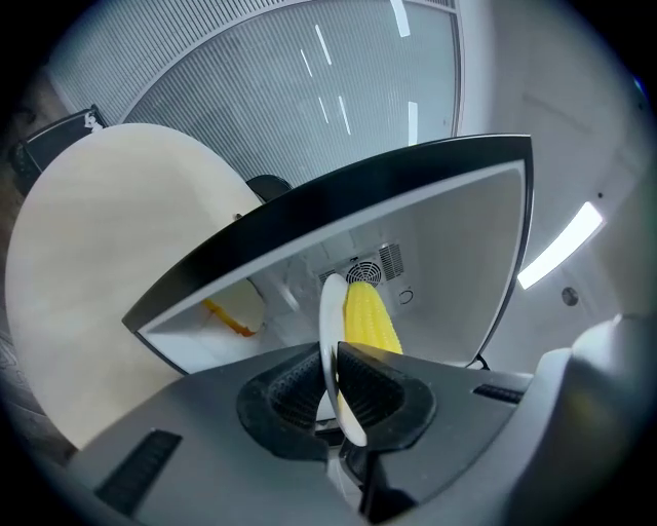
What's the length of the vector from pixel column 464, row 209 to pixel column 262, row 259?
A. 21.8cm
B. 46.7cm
A.
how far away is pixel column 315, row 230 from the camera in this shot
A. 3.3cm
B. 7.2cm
B.
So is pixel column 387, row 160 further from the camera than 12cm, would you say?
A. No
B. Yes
A.
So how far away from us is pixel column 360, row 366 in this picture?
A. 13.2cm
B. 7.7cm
B.
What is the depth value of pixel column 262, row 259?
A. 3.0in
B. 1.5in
A.
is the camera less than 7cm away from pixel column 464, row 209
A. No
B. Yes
A.
